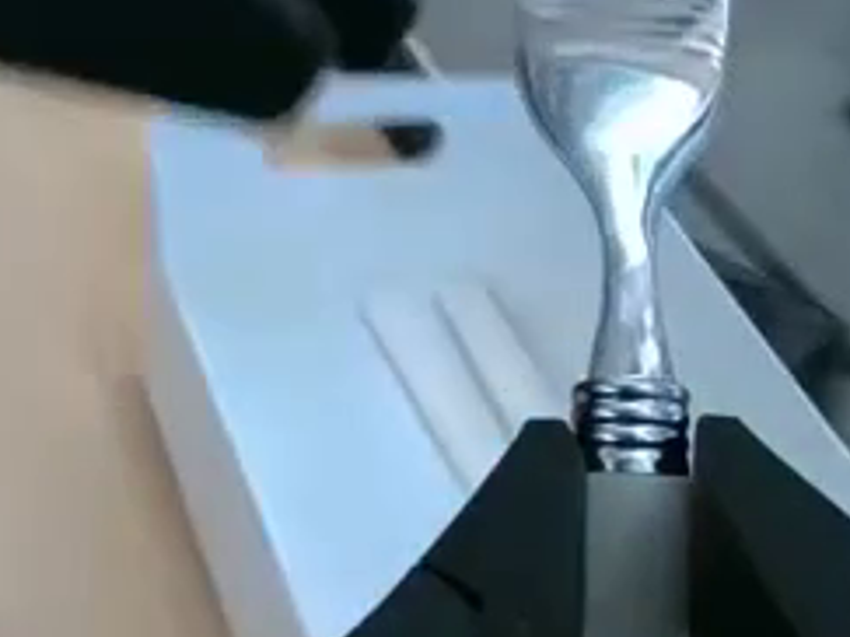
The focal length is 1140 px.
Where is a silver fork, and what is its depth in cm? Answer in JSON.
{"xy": [620, 1], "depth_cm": 11.4}
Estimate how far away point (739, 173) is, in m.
2.213
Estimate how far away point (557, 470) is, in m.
0.093
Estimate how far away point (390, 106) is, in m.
0.333
